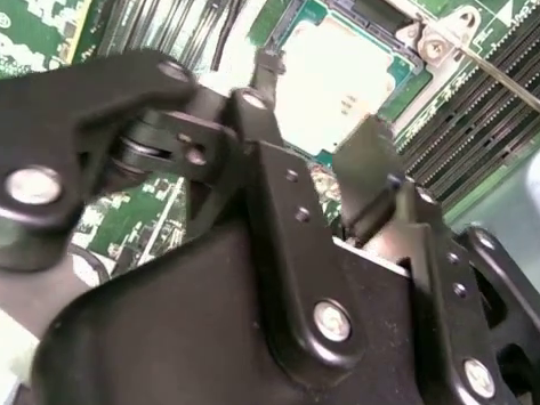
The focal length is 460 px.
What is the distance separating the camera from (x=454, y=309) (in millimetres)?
85

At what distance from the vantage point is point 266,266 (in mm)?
75

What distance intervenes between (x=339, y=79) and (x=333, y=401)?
121 mm

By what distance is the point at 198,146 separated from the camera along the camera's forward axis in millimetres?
109

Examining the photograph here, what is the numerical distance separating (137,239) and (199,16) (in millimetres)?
120

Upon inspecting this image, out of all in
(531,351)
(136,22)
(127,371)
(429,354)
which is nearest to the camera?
(127,371)

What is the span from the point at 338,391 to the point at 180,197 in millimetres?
158

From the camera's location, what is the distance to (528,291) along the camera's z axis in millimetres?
112

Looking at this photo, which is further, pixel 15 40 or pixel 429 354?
pixel 15 40

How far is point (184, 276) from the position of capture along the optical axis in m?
0.069

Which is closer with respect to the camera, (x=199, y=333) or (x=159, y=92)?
(x=199, y=333)

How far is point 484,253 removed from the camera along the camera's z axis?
0.387 ft

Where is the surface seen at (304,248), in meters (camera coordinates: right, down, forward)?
(0.006, 0.008, 0.077)

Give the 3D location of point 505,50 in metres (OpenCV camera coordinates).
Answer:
(0.082, -0.053, 0.154)

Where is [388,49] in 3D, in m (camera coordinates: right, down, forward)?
(0.041, -0.053, 0.155)

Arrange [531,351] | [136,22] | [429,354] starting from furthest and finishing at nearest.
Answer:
[136,22]
[531,351]
[429,354]

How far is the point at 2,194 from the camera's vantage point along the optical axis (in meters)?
0.061

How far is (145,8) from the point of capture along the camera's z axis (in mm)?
153

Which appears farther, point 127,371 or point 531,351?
point 531,351

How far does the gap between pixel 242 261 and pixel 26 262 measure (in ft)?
0.107

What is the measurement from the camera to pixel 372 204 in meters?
0.130

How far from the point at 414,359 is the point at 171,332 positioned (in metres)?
0.044

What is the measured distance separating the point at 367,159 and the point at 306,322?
0.301 ft
